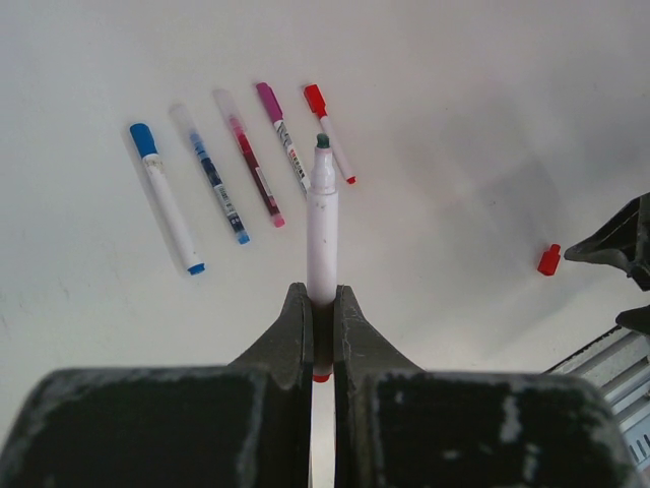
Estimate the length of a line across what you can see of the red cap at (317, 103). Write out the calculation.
Real size ≈ 3.4 cm
Edges: (308, 85), (323, 116)
Apparent size = √((323 - 308)² + (116 - 85)²) = 34 px
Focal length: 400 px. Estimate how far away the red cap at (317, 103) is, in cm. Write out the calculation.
Distance = focal length × real size / apparent size = 400 × 3.4 / 34 = 40.0 cm
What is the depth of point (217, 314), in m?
0.344
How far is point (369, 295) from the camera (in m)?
0.374
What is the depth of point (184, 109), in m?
0.370
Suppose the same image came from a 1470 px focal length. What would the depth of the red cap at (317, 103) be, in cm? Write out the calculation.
Distance = focal length × real size / apparent size = 1470 × 3.4 / 34 = 147.0 cm
